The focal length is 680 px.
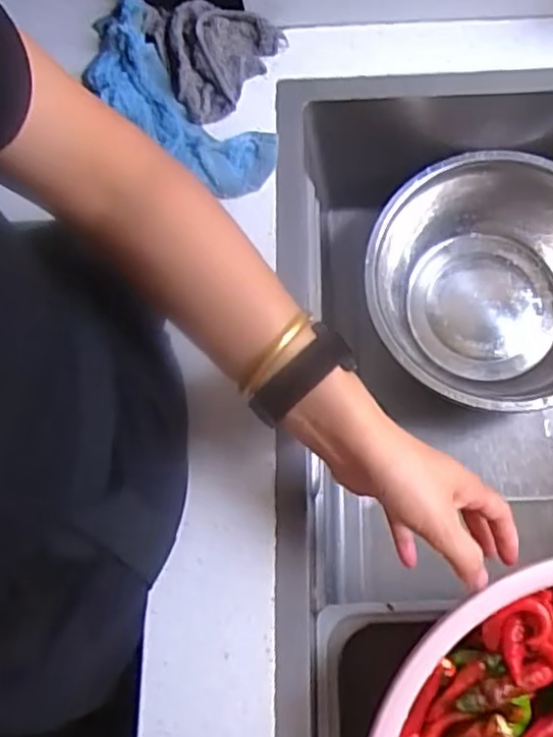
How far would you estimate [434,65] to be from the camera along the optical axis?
0.57 metres

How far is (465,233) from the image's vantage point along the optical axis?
0.72 meters

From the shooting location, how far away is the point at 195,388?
0.51m

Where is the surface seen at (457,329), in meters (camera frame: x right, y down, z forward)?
(0.194, -0.043, 0.711)

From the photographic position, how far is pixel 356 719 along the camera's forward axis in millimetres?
602

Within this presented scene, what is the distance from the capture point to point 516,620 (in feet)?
1.50

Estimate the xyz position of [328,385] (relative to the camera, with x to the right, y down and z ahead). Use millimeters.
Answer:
(30, 8, 389)

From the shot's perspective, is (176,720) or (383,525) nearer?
(176,720)

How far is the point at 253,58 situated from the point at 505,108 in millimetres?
228

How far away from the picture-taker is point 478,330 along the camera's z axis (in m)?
0.71

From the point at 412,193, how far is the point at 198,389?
0.30 metres

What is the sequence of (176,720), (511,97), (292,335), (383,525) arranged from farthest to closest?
1. (383,525)
2. (511,97)
3. (176,720)
4. (292,335)

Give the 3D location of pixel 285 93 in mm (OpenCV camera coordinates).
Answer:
(8, -241, 576)

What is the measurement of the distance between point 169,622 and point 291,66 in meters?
0.45

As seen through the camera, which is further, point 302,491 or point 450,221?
point 450,221

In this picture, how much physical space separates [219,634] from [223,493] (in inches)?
3.66

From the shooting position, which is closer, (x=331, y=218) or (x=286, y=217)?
(x=286, y=217)

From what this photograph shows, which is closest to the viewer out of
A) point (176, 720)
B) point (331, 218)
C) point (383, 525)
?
point (176, 720)

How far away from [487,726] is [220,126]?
492 mm

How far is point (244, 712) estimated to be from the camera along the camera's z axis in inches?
18.85

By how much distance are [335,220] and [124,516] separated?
0.45 metres

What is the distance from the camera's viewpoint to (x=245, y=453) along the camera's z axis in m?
0.51

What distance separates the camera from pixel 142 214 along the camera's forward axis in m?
0.38
